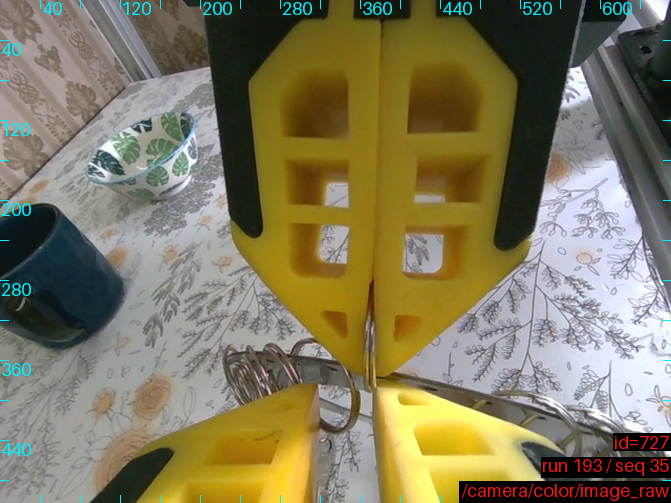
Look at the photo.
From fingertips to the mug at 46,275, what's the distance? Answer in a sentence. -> I'd put it at 28.0 centimetres.
